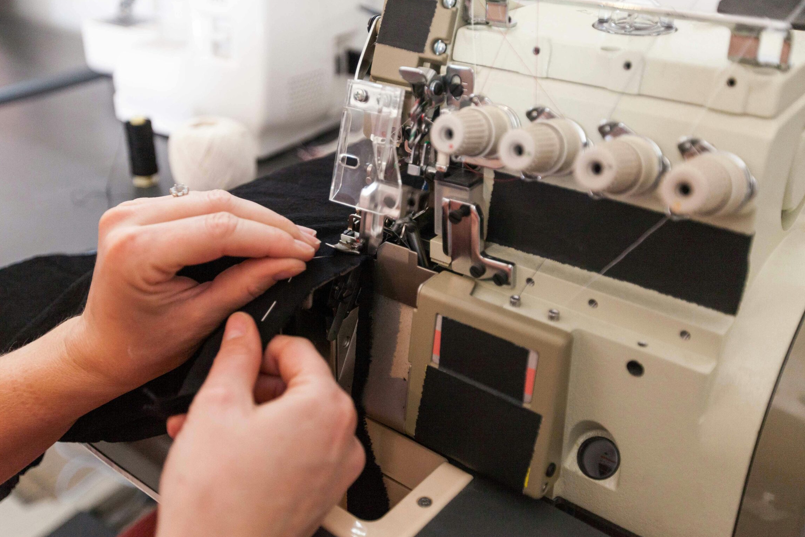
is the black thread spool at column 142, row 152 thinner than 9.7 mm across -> No.
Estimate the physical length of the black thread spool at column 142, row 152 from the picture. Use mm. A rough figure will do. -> 62 mm.
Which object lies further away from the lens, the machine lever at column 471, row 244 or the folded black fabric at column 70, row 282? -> The folded black fabric.
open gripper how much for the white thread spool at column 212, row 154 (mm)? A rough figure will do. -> 75 mm.
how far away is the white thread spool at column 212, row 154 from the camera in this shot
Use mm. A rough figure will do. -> 752 mm.
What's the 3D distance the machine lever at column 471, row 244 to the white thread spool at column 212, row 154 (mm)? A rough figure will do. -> 362 mm.
